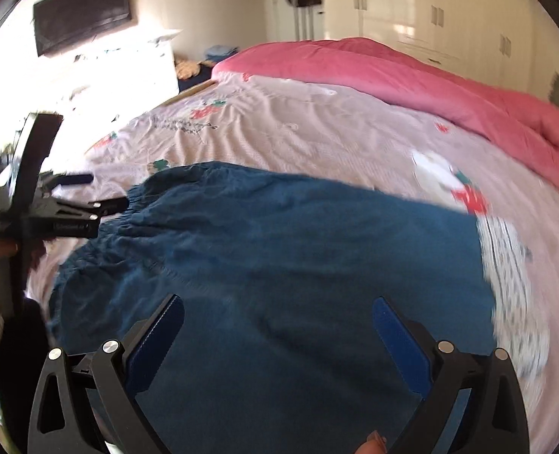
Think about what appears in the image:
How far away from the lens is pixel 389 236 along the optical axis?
0.702ft

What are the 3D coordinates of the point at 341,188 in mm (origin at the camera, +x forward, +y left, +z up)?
(261, -72, 45)

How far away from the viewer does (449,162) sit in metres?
0.302

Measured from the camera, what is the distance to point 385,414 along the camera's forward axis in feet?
0.336

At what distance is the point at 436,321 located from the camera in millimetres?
151

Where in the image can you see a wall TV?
(80, 17)

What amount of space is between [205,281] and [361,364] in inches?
5.41

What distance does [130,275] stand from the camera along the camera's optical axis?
0.631 ft

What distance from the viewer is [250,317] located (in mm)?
157

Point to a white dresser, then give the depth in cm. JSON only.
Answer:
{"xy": [129, 71], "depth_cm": 99.4}

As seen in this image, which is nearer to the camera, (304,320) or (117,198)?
(304,320)

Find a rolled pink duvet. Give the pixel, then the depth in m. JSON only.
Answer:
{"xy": [413, 78], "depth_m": 0.437}

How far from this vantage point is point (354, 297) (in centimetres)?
17.1

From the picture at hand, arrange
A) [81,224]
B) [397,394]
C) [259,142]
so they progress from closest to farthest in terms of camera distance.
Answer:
[397,394] < [81,224] < [259,142]

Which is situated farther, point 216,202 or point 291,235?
point 216,202

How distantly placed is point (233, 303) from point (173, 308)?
7.7cm

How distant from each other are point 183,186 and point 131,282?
0.439 ft

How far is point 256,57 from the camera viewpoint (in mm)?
695

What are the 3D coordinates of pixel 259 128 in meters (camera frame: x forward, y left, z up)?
(0.404, 0.036, 0.184)
